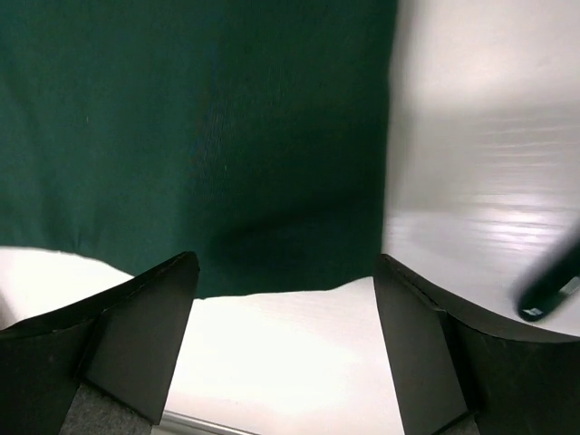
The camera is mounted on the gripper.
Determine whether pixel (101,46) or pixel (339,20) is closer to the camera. pixel (339,20)
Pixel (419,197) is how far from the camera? 6.3 inches
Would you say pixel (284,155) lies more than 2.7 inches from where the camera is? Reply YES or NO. YES
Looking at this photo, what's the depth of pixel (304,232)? 7.2 inches
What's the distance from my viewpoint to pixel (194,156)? 7.1 inches
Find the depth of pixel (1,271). 12.3 inches
